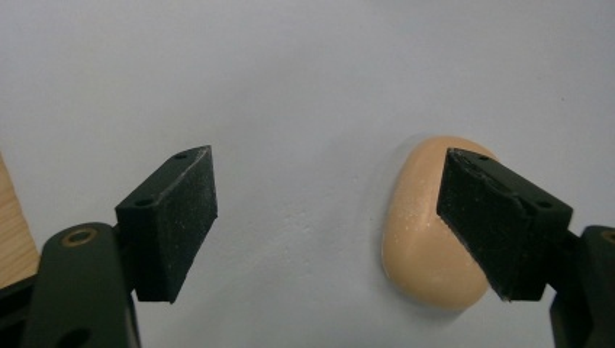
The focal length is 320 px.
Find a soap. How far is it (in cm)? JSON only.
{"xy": [432, 268], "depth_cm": 14.8}
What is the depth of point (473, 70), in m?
0.217
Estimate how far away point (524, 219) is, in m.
0.071
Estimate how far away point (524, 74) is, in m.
0.217
